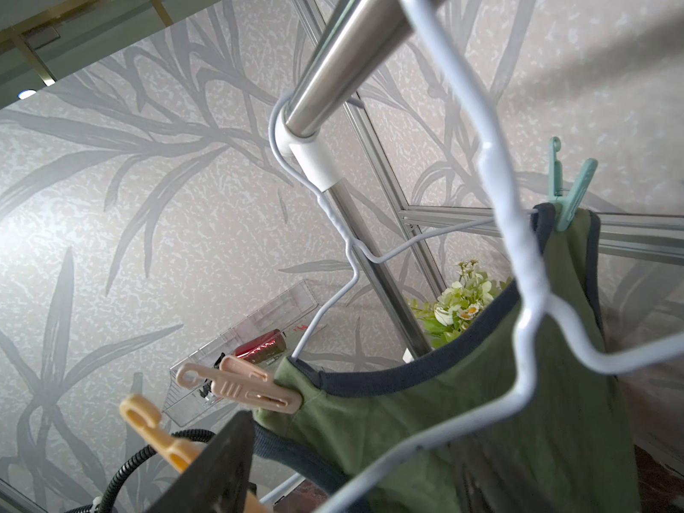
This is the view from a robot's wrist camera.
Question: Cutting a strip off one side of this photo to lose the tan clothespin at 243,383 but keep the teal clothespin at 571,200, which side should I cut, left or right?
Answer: Left.

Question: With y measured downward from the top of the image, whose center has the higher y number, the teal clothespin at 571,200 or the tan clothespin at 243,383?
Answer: The tan clothespin.

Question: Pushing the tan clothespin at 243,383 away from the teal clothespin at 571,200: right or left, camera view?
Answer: Left.

